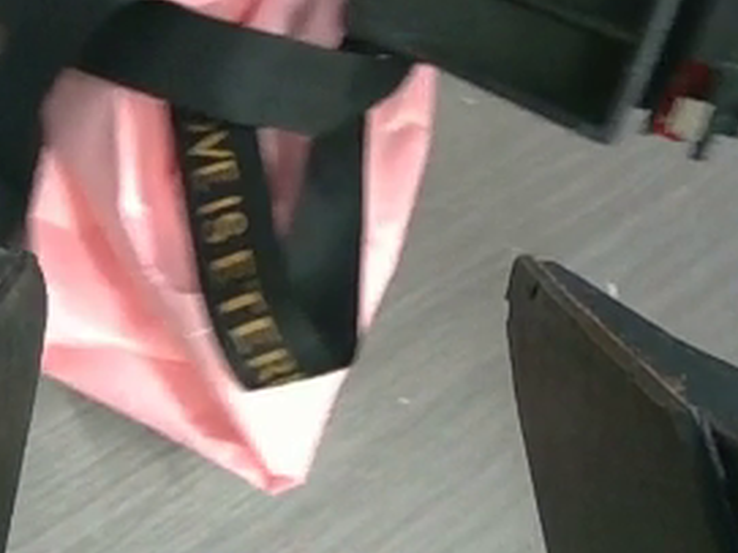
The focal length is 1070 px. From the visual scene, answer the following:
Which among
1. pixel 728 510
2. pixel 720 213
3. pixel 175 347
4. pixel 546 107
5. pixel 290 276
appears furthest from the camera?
pixel 720 213

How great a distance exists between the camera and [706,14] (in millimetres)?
235

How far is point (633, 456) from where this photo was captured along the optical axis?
10.1 cm

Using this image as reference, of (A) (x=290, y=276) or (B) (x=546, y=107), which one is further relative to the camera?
(A) (x=290, y=276)

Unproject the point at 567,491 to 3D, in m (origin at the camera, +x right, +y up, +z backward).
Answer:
(0.022, -0.023, -0.123)

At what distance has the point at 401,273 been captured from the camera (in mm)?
387

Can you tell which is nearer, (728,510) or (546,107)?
(728,510)

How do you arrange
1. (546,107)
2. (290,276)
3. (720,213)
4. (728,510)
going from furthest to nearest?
(720,213), (290,276), (546,107), (728,510)

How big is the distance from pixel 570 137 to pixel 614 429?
0.341 m

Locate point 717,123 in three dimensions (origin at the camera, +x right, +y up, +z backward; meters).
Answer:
(0.077, 0.034, -0.239)

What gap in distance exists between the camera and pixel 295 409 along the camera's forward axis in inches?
11.74

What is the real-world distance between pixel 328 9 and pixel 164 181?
0.239 ft

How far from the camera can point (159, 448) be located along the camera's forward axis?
1.095 feet

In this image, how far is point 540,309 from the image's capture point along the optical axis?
0.436ft

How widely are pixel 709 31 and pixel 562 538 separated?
0.146 metres

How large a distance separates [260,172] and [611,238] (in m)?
0.213

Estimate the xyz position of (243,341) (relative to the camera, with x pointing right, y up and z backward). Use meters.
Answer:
(-0.031, -0.016, -0.268)

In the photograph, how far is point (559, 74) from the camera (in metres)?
0.253

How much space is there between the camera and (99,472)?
323 millimetres

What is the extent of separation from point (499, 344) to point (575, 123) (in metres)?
0.172

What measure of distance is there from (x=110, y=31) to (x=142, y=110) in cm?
2.2

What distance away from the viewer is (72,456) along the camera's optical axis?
12.53 inches
